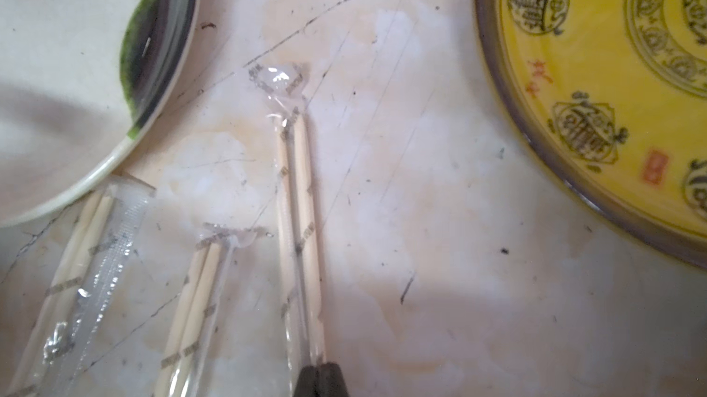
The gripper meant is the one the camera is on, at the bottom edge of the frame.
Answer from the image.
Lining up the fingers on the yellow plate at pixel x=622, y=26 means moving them 0.10 metres to the right and 0.09 metres up.
